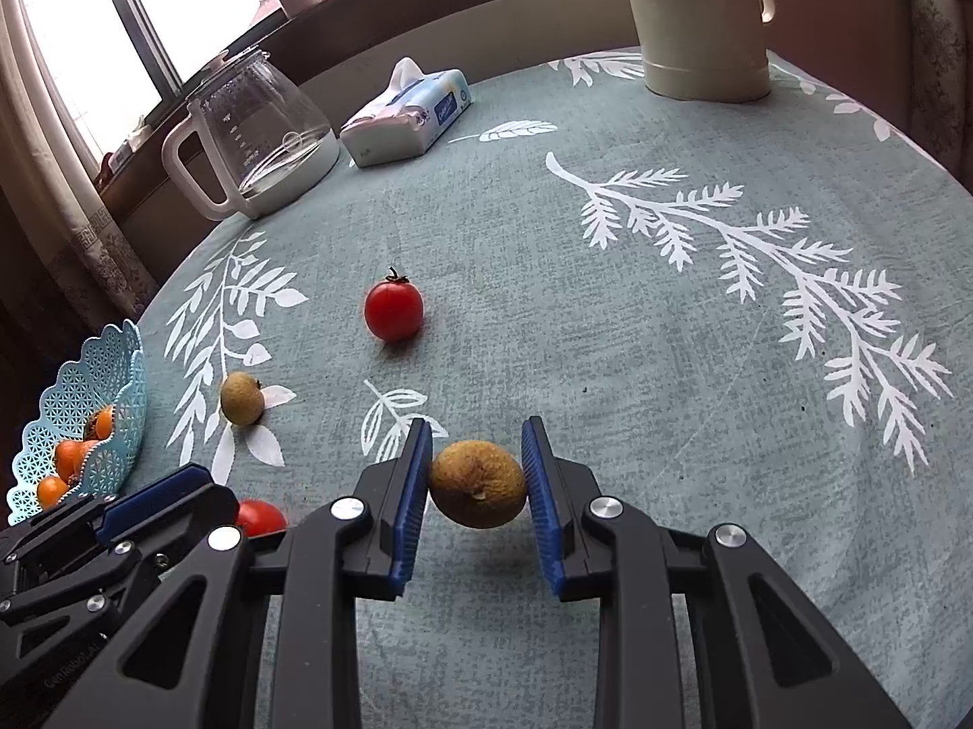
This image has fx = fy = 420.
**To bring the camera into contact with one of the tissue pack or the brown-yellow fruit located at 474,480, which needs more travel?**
the tissue pack

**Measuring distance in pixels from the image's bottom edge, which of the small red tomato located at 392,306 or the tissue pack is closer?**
the small red tomato

